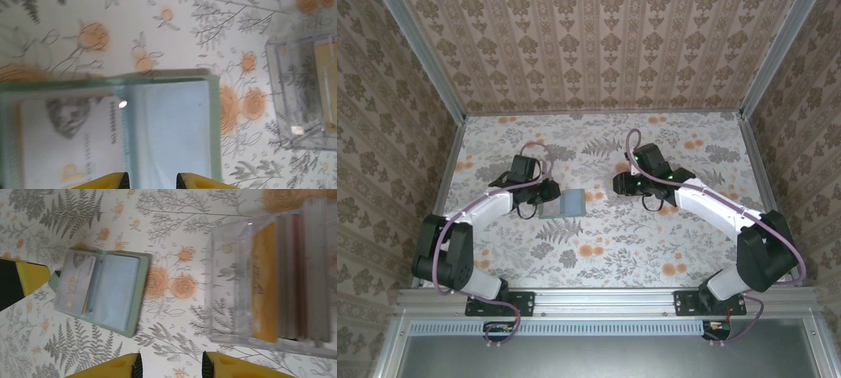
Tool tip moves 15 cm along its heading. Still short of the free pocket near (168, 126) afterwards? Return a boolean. False
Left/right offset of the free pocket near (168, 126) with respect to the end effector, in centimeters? 1.1 cm to the right, roughly.
